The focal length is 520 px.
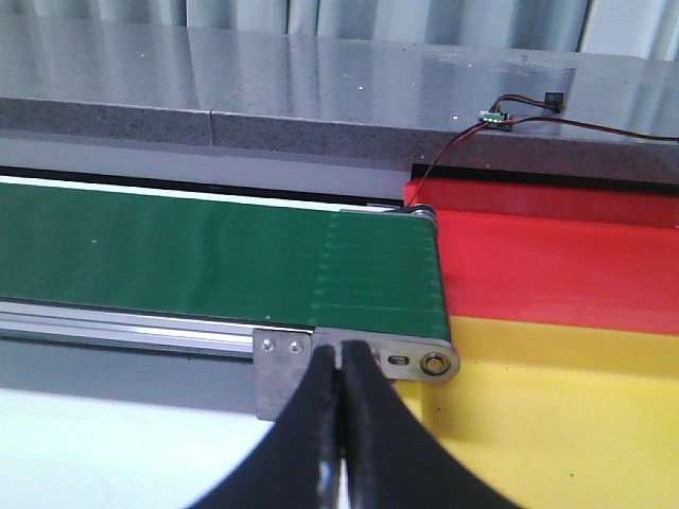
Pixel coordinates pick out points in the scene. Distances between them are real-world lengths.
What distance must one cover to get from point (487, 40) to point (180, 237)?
3.030 feet

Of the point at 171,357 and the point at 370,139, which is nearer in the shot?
the point at 171,357

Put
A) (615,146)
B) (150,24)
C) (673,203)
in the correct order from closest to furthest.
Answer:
1. (615,146)
2. (673,203)
3. (150,24)

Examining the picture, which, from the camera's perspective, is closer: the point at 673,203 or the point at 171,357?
the point at 171,357

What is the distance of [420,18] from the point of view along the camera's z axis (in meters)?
1.053

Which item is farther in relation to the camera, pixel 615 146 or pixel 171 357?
pixel 615 146

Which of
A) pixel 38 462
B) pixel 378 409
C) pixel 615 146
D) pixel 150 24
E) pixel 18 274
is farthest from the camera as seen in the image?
pixel 150 24

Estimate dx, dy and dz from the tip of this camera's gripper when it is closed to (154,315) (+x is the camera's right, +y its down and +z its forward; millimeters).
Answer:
(-105, 9, 179)

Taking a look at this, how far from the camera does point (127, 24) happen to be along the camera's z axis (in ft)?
3.445

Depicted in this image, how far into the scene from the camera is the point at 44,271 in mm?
326

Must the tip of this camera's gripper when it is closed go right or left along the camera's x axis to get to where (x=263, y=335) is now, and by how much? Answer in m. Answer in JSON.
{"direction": "left", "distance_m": 0.043}

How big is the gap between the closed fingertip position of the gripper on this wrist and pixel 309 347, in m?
0.178

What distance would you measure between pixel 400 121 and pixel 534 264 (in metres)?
0.202

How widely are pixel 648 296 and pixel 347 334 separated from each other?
1.023ft

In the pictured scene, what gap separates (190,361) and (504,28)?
3.221ft

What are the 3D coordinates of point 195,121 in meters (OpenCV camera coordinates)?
(-0.150, -0.129, 0.561)

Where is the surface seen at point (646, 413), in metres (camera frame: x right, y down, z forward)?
(0.197, 0.109, 0.335)

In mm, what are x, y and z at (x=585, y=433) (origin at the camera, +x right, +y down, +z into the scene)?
(150, 115, 318)

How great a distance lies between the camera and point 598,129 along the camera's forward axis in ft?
1.814

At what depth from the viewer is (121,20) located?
1.107 metres

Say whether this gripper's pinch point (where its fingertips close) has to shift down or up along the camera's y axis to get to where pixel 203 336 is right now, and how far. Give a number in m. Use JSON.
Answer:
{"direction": "down", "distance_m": 0.021}

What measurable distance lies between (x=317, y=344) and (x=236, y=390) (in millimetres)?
85

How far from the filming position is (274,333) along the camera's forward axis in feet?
0.954

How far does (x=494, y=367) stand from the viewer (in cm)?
36.7

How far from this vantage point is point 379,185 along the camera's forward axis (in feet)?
1.945

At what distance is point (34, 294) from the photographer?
12.04 inches

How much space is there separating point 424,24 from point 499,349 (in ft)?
2.825
